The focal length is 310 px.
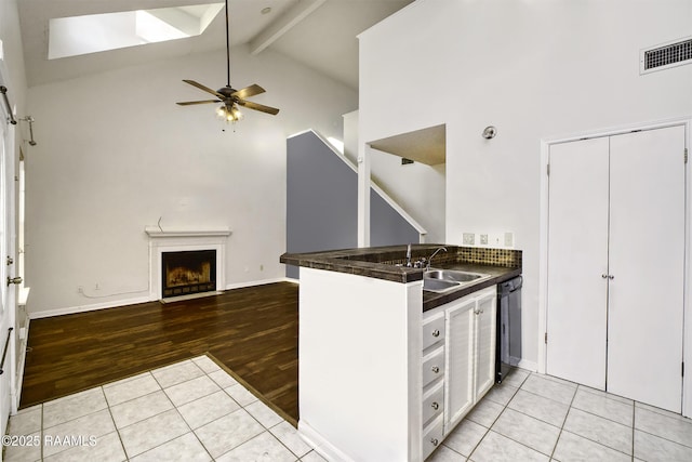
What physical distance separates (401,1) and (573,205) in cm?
403

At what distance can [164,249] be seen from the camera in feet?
16.6

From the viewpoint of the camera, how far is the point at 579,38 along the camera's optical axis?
2.39m

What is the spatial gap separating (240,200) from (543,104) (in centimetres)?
504

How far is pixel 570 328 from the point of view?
250cm

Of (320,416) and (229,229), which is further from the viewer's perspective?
(229,229)

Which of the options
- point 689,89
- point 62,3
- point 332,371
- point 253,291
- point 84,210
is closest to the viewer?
point 332,371

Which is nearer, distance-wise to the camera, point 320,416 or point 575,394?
point 320,416

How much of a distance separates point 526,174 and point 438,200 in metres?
2.77

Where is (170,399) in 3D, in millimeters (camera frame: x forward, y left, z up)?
(2246, 1283, -1231)

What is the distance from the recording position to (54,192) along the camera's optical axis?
13.6 ft

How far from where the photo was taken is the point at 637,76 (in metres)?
2.18

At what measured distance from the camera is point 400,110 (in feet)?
11.6

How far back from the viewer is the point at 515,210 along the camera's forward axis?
109 inches

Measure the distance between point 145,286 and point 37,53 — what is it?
3208mm

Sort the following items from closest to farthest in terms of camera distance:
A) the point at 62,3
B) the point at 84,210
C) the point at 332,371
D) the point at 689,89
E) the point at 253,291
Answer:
the point at 332,371 < the point at 689,89 < the point at 62,3 < the point at 84,210 < the point at 253,291

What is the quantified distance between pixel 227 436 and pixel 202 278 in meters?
4.10

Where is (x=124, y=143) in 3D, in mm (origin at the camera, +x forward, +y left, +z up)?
(4680, 3363, 1332)

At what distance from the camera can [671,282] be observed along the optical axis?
2102 mm

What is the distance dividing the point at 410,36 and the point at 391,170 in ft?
9.80

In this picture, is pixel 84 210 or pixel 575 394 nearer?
pixel 575 394

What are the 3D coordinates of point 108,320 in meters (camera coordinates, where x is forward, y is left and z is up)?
(4.00, 3.08, -1.17)

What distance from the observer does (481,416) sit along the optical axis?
204 centimetres
